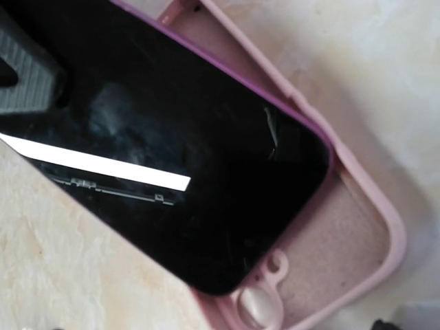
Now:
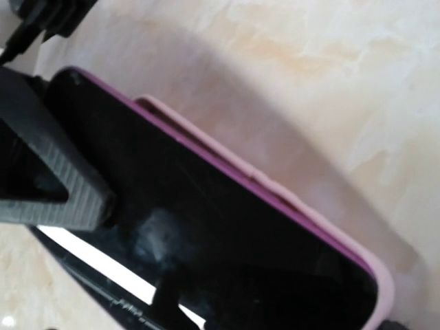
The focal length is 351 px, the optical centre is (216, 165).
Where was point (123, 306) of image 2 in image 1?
moved
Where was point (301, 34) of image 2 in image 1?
out of view
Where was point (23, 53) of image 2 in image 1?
out of view
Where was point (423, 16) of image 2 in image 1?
out of view
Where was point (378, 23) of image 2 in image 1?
out of view
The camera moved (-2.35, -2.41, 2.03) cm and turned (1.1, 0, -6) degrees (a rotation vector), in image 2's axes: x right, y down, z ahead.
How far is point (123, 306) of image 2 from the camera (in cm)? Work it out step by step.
Match in image 1: it moved, so can't triangulate
Estimated depth ≈ 11.7 cm
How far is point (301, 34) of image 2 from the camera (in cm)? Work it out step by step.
Match in image 1: out of view, so can't triangulate
Estimated depth ≈ 13.8 cm
